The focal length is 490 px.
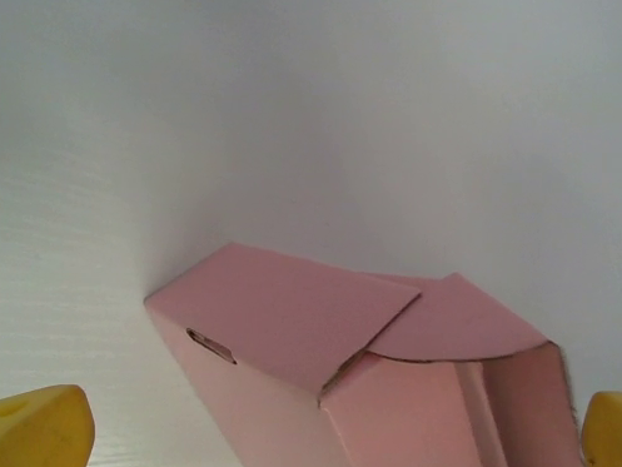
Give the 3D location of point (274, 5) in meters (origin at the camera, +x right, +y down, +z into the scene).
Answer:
(-0.015, -0.094, 0.203)

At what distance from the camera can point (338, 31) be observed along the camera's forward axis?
0.225 meters

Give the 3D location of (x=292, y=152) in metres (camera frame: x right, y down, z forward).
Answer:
(-0.008, -0.036, 0.217)

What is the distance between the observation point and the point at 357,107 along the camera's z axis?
0.238 m

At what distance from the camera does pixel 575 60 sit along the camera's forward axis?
0.367m

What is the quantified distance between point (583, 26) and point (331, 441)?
39.2cm

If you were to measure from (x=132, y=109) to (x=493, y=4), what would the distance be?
0.233 meters

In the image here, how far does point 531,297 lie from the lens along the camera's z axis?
0.368m

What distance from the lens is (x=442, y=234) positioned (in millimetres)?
290

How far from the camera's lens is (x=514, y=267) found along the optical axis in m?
0.347

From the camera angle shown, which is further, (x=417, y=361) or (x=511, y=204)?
(x=511, y=204)

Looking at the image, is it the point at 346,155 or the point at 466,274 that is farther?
the point at 466,274

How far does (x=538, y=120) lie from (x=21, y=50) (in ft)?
1.042

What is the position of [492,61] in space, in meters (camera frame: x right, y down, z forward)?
(0.114, -0.108, 0.301)

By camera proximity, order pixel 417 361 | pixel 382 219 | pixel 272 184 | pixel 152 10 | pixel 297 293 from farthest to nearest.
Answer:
pixel 382 219 > pixel 272 184 > pixel 152 10 > pixel 297 293 > pixel 417 361

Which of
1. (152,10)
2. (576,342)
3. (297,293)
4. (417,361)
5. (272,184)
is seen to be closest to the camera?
(417,361)

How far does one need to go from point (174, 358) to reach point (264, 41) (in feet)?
0.434

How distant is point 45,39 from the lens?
0.511 feet

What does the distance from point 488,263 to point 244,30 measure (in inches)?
8.64

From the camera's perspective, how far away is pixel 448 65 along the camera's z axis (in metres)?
0.276

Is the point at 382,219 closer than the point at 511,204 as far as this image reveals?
Yes

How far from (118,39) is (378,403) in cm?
14.4

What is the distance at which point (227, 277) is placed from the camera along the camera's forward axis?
0.174m
